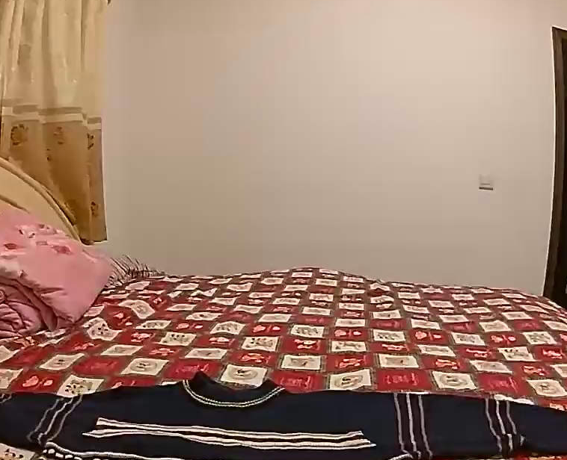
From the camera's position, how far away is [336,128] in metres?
2.45

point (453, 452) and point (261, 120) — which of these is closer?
point (453, 452)

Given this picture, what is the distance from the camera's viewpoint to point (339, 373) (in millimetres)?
825

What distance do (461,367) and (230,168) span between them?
188.9 centimetres

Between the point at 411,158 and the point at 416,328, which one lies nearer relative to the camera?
the point at 416,328

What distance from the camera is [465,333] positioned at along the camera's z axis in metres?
1.05

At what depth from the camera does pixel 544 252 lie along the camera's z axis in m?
2.41

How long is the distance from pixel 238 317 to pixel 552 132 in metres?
2.23

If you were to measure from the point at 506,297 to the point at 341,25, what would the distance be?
1756mm

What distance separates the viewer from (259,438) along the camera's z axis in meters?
0.57

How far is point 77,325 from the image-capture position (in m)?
1.09

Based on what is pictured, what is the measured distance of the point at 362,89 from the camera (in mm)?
2428

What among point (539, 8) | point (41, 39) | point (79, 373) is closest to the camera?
point (79, 373)

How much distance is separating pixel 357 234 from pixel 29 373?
1.95m

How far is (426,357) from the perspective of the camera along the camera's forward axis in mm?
874

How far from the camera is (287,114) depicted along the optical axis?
8.066 feet

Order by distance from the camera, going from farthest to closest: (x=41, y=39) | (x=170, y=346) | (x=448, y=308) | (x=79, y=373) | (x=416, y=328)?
1. (x=41, y=39)
2. (x=448, y=308)
3. (x=416, y=328)
4. (x=170, y=346)
5. (x=79, y=373)

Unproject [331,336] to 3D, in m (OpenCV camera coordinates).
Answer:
(0.111, 0.242, 1.026)

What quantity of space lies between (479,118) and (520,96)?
0.31 meters

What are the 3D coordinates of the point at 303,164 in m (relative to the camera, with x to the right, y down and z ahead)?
(0.104, -0.357, 2.472)

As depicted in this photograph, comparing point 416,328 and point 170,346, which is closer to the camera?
point 170,346

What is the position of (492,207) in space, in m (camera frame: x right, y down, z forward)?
(1.171, -0.173, 2.423)

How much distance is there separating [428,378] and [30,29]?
72.50 inches
